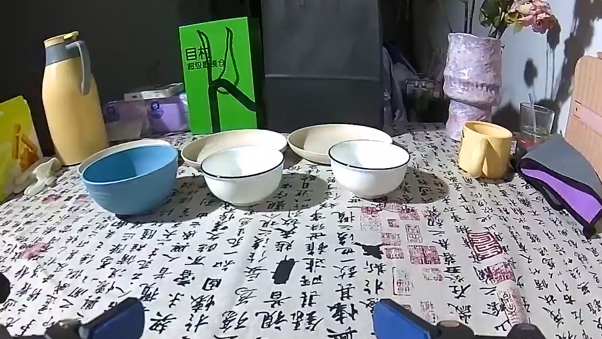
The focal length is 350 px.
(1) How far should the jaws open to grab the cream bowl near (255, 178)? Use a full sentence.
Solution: The physical width of the cream bowl near (255, 178) comes out to 4.0 inches.
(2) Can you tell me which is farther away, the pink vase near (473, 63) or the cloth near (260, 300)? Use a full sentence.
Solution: Between the pink vase near (473, 63) and the cloth near (260, 300), the greater distance from the camera belongs to the pink vase.
